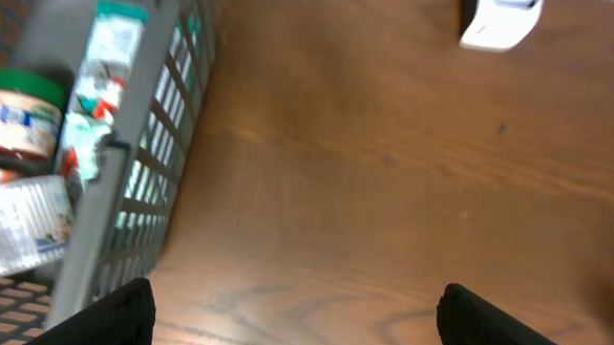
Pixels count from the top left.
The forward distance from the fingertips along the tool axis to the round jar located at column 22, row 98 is 28 cm.
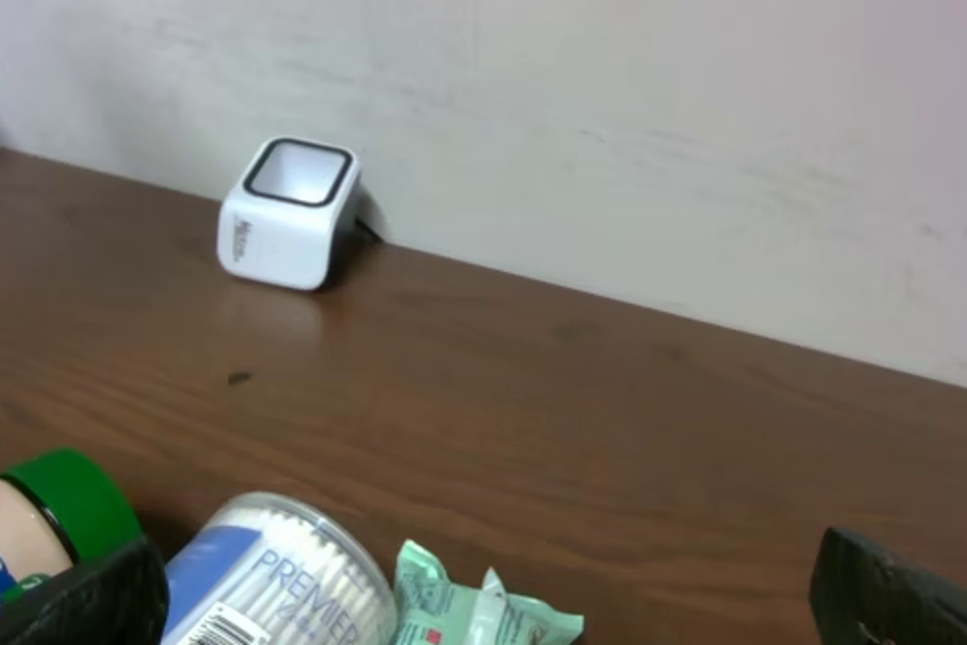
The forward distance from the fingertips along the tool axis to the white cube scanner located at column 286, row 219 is 41 cm.
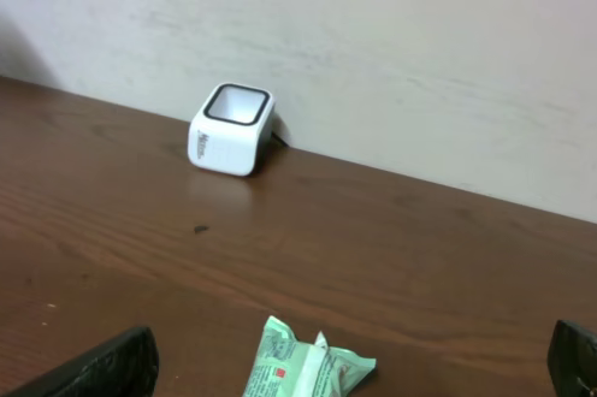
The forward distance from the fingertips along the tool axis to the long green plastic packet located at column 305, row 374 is 10 cm.
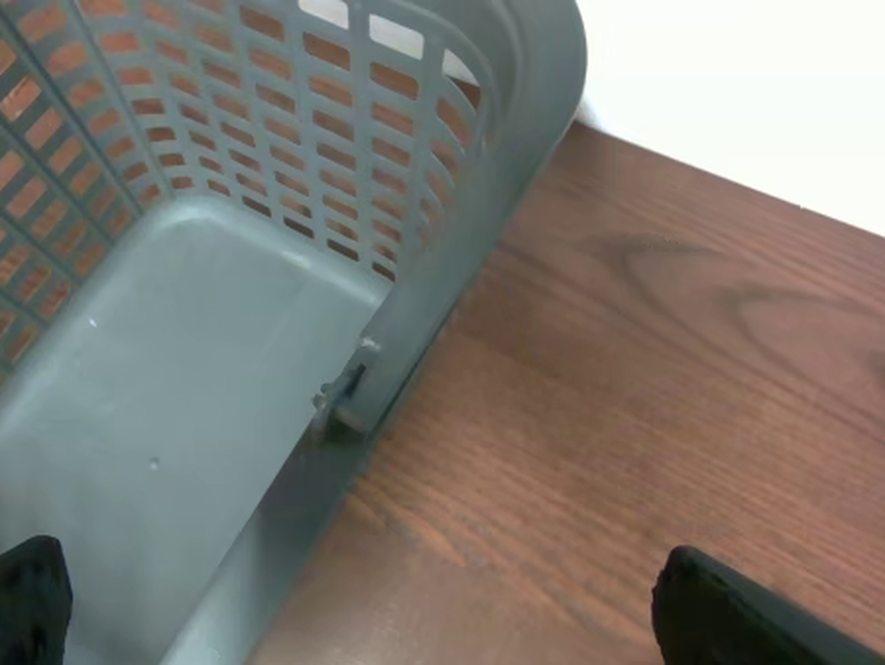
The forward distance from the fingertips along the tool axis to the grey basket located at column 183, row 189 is 39 cm.
